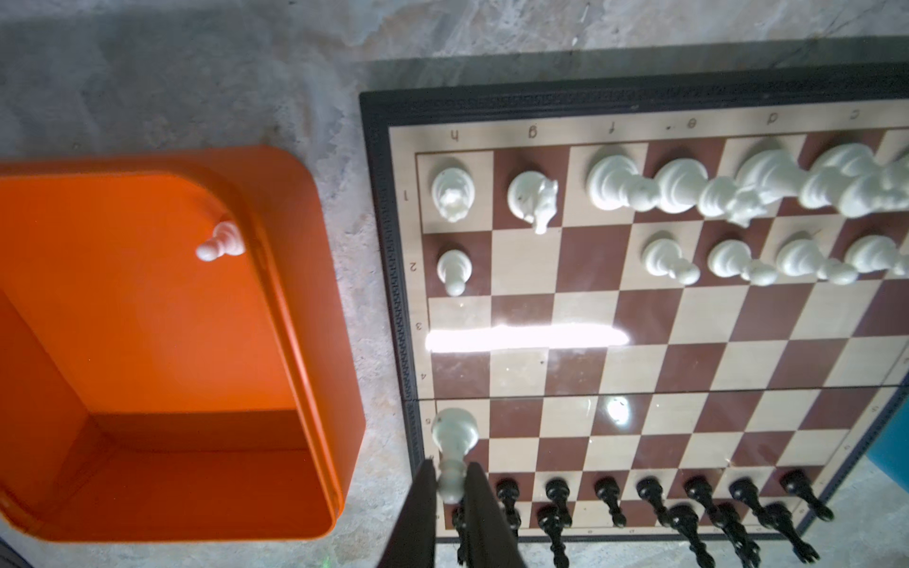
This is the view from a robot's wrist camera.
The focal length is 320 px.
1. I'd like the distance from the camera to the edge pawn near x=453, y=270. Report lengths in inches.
About 5.5in
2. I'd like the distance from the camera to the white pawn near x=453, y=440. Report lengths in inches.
About 4.0in
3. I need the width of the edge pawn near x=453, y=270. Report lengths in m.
About 0.016m
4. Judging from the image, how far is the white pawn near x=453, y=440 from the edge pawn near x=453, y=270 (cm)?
About 6.6cm
